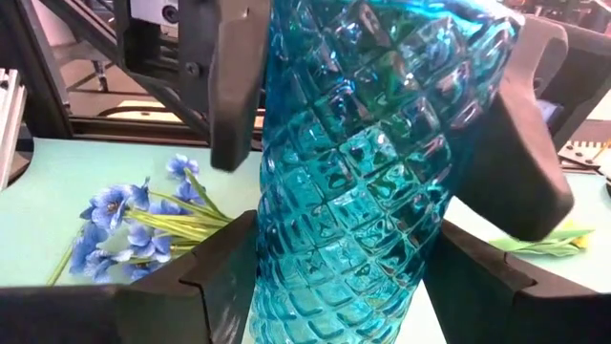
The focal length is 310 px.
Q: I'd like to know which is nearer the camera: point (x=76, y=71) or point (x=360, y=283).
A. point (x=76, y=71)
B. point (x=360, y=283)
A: B
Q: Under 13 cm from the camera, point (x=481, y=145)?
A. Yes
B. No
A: A
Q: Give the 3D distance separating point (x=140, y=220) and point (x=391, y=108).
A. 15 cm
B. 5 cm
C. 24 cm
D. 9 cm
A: C
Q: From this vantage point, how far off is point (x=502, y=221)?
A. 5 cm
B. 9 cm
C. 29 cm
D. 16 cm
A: B
